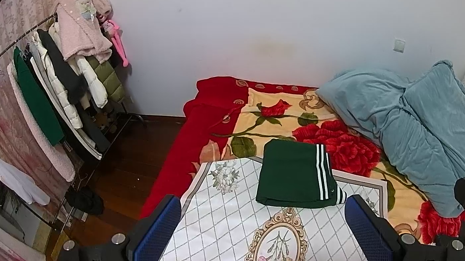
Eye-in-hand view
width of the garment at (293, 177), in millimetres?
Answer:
The width of the garment at (293, 177) is 299mm.
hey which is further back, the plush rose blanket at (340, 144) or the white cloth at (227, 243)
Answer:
Depth comparison of the plush rose blanket at (340, 144) and the white cloth at (227, 243): the farther is the plush rose blanket.
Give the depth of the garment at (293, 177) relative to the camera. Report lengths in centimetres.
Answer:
Relative to the camera, the garment at (293, 177) sits at a depth of 74.5cm.
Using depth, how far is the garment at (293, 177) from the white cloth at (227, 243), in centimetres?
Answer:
The real-world distance between the garment at (293, 177) and the white cloth at (227, 243) is approximately 34.4cm.
